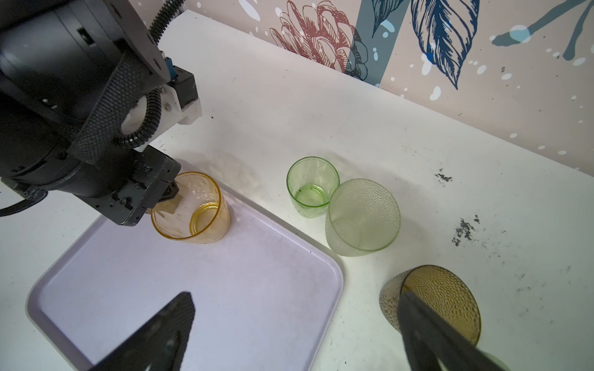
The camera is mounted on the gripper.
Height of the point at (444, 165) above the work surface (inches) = 0
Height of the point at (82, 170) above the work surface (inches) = 8
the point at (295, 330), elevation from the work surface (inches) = 0
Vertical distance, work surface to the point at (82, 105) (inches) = 10
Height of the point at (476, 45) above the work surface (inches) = 5
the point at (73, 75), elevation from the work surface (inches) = 10
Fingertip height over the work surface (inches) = 9
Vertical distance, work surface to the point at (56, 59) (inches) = 11
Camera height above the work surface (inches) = 13
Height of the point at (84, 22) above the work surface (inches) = 11
